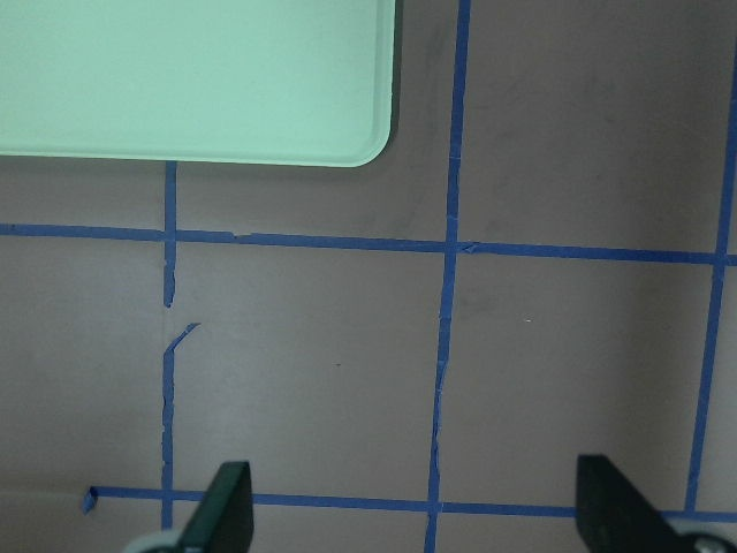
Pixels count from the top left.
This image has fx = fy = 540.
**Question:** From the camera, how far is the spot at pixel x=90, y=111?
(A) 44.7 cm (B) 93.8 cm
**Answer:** A

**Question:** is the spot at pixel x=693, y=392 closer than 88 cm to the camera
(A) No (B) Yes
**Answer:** B

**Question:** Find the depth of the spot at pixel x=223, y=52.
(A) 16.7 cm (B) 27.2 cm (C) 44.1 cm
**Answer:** C

